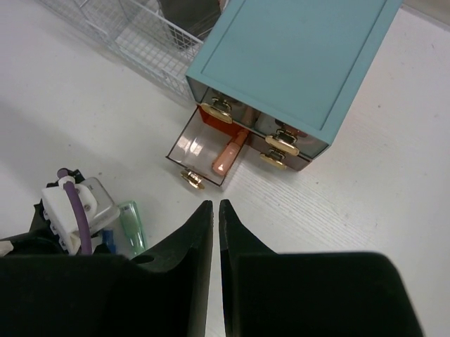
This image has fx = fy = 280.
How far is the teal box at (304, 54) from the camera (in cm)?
28.7
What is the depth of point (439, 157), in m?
0.400
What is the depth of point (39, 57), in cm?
46.2
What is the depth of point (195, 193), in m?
0.407
